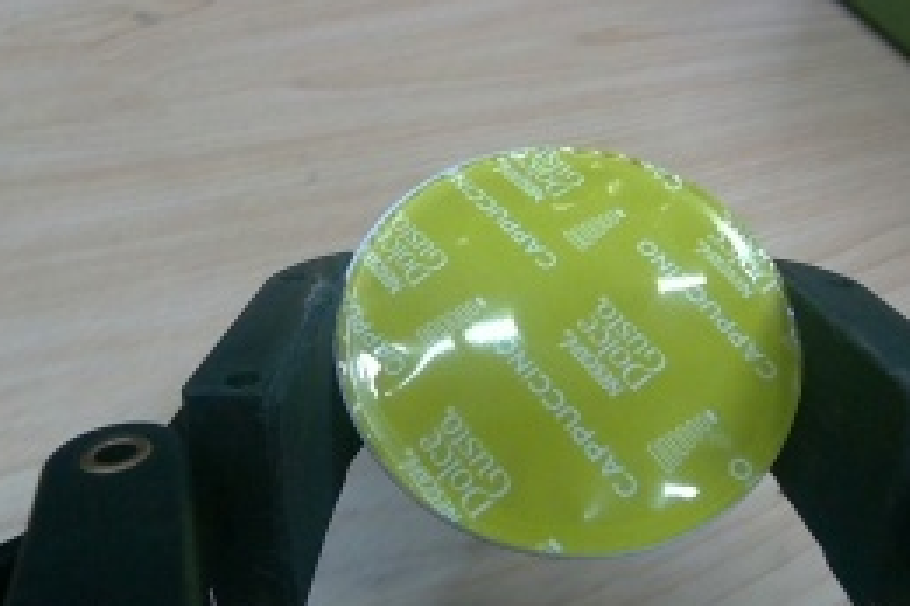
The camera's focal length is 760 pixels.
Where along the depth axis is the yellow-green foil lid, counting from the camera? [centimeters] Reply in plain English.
Around 7.6 cm.
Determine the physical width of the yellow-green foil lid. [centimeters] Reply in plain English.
About 4.9 cm across.
